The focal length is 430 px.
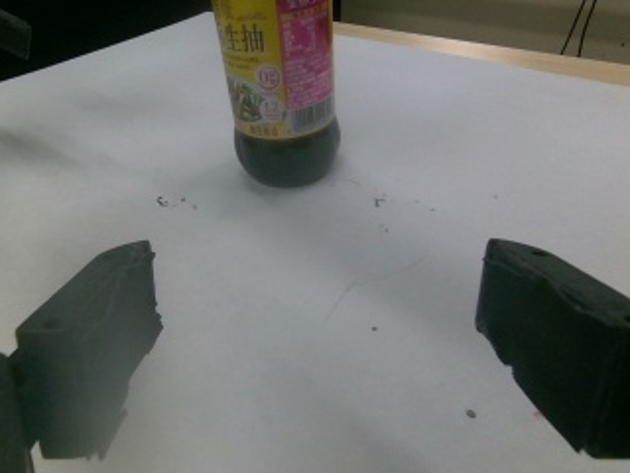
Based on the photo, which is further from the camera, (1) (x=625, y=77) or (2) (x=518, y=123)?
(1) (x=625, y=77)

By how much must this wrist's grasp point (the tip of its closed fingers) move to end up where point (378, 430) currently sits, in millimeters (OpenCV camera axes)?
(23, 60, 36)

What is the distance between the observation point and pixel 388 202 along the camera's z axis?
245 mm

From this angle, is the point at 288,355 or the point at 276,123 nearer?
the point at 288,355

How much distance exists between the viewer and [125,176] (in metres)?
0.283

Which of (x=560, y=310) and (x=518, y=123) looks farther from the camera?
(x=518, y=123)

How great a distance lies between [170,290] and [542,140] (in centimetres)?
24.6

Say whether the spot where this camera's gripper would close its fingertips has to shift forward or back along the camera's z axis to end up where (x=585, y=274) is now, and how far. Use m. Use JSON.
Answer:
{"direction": "back", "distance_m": 0.029}

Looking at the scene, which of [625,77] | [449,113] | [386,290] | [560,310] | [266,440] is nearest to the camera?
[560,310]

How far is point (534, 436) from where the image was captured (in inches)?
5.73

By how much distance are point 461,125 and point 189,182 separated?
19.1 cm

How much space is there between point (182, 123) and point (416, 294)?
0.244 meters

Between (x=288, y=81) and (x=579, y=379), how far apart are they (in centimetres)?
18.5

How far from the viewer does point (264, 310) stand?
19.0 centimetres

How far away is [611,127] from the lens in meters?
0.294

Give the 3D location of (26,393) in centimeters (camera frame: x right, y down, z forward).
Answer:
(-4.1, 2.2, 5.7)

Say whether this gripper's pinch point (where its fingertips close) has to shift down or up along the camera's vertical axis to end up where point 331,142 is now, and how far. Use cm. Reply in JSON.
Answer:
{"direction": "up", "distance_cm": 6.2}

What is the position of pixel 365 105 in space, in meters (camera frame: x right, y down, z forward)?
(0.039, -0.104, 0.343)

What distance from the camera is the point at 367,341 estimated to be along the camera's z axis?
0.176m

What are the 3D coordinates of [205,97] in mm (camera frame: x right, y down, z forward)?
(-99, -125, 378)

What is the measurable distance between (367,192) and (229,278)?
0.322 feet

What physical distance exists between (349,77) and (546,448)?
12.78 inches

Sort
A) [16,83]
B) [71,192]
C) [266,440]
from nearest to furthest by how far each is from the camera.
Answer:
[266,440] < [71,192] < [16,83]

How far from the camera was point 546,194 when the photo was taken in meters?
0.243

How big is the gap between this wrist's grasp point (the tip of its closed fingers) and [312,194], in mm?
146

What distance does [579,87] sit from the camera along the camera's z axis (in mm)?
340

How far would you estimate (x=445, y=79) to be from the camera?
0.368 metres
